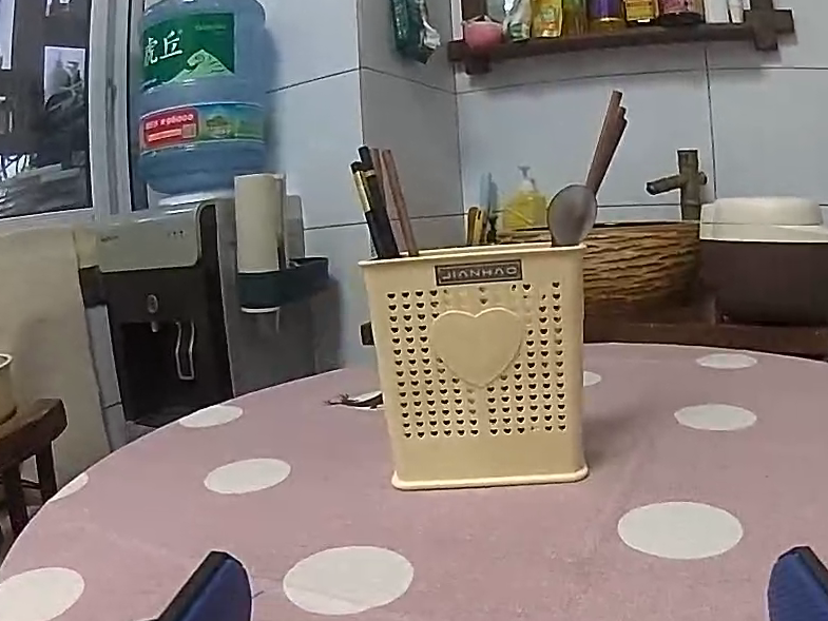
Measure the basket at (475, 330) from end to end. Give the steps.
Real span ≈ 15.8 cm
Edges: (471, 247), (483, 485)
Span in pixels = √((483 - 471)² + (485 - 247)²) = 238 px
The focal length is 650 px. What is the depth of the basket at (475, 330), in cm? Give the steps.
Depth = focal length · real span / span in pixels = 650 · 15.8 / 238 = 43.2 cm
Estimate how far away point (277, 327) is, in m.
1.092
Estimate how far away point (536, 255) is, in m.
0.390
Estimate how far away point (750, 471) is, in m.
0.418
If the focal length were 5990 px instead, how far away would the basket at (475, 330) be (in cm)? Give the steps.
Depth = focal length · real span / span in pixels = 5990 · 15.8 / 238 = 397.7 cm
